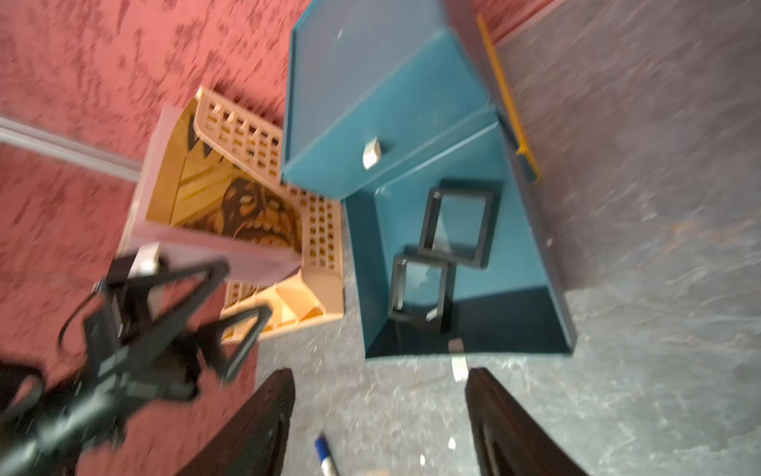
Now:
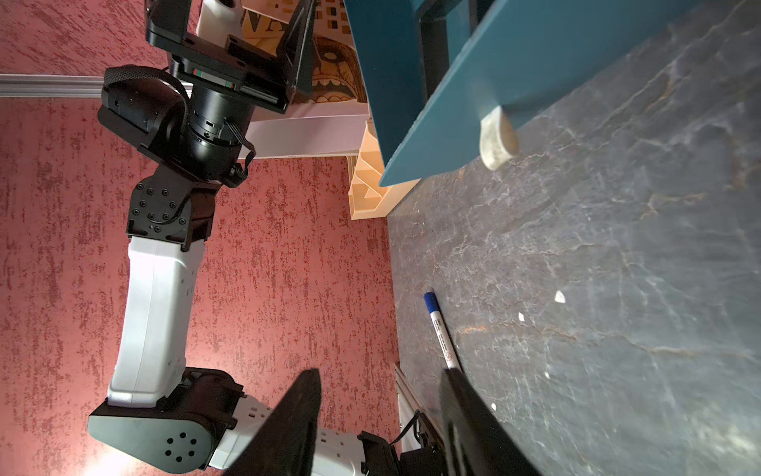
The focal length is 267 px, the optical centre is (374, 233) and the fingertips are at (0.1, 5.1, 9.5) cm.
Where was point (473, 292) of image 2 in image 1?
[376, 438]
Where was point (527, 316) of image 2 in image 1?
[427, 458]
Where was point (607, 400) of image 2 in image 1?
out of view
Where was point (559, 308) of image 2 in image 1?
[451, 452]
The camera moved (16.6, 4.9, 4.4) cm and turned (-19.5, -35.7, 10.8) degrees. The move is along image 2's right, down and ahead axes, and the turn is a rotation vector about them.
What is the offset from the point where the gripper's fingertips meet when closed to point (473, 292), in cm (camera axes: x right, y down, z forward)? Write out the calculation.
Same point in image 1: (376, 438)
Lens distortion: small
With the camera's turn undone = (376, 438) rotated by (19.5, 35.7, -10.8) degrees = (586, 330)
Disparity in x = 586 - 473 = 113 px
Pixels from centre = 586 - 374 = 212 px
Depth = (focal length * move right - pixels from centre * move ahead) / disparity = (267 * 16.6 - 212 * 4.4) / 113 = (4432.2 - 932.8) / 113 = 3499.4 / 113 = 31.0 cm
Right of the camera ≈ 11.4 cm
Down from the camera ≈ 6.5 cm
From the fingertips = (right, down, depth) - fingertips = (11.4, 6.5, 31.0) - (0.1, 5.1, 9.5) = (11.3, 1.4, 21.5) cm
Is that point where the fingertips would close? no
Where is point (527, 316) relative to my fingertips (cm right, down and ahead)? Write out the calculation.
Same point in image 1: (427, 458)
Lens distortion: small
With the camera's turn undone = (427, 458) rotated by (19.5, 35.7, -10.8) degrees = (663, 358)
Disparity in x = 663 - 527 = 136 px
Pixels from centre = 663 - 374 = 289 px
Depth = (focal length * move right - pixels from centre * move ahead) / disparity = (267 * 16.6 - 289 * 4.4) / 136 = (4432.2 - 1271.6) / 136 = 3160.6 / 136 = 23.2 cm
Right of the camera ≈ 13.3 cm
Down from the camera ≈ 6.8 cm
From the fingertips = (right, down, depth) - fingertips = (13.3, 6.8, 23.2) - (0.1, 5.1, 9.5) = (13.2, 1.7, 13.7) cm
Is that point where the fingertips would close? no
